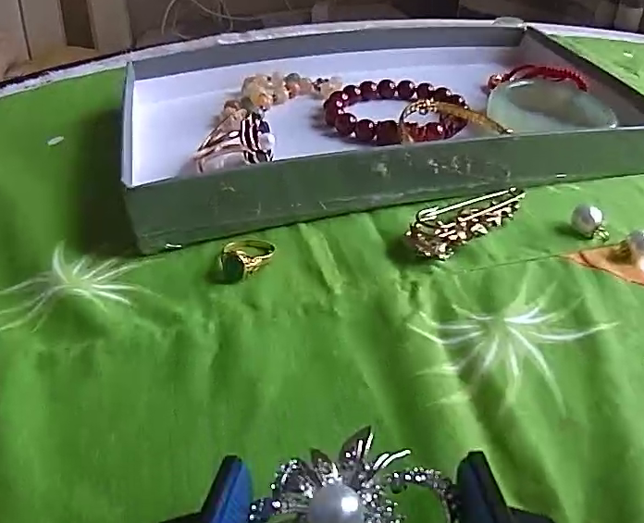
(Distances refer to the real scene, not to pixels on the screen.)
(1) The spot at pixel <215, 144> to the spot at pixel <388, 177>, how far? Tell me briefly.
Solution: Best guess: 8.3 cm.
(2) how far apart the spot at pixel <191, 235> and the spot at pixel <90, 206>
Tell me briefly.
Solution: That's roughly 6.8 cm.
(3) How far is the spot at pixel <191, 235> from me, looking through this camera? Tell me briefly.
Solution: It's 22.7 cm away.
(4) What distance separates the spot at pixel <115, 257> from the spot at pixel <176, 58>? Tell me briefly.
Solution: 17.2 cm or so.
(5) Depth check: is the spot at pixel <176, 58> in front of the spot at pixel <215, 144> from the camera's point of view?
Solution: no
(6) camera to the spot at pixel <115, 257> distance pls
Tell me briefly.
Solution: It's roughly 22.6 cm from the lens.
